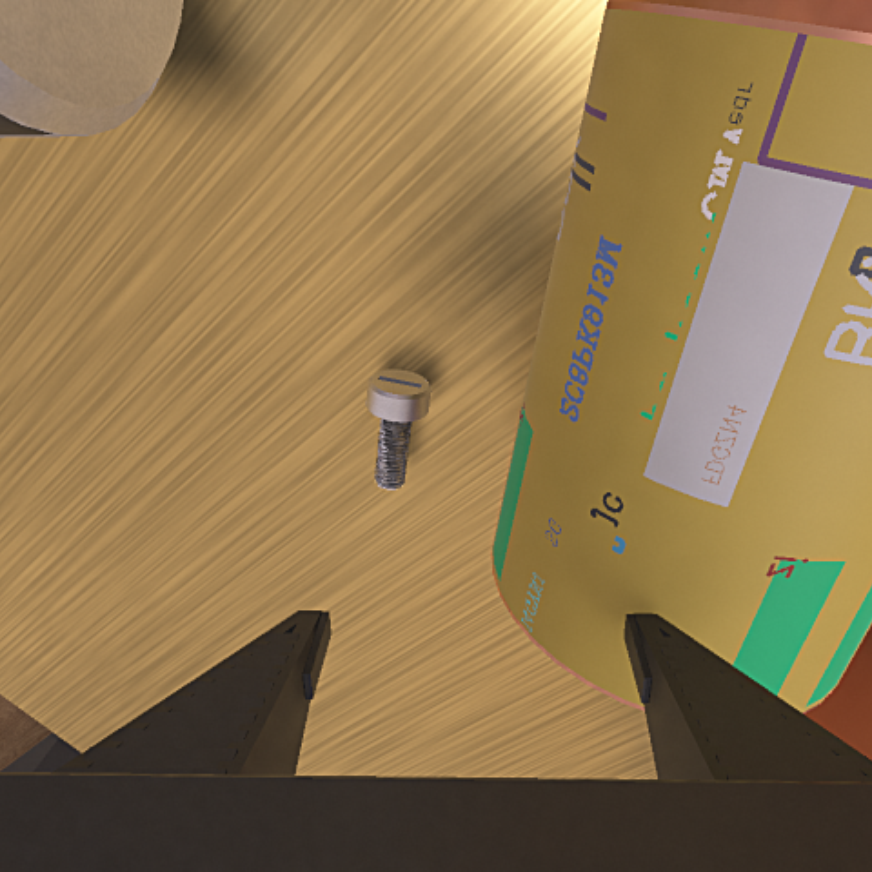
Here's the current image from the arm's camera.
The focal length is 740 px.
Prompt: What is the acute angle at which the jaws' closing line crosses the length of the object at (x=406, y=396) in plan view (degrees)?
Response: 82°

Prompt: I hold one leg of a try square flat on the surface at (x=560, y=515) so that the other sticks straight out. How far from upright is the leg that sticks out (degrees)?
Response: 49°

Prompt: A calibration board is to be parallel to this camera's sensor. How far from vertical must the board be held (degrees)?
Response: 60°

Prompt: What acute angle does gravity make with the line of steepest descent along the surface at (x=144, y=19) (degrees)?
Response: 0°

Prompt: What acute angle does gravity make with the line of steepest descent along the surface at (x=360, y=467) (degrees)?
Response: 90°

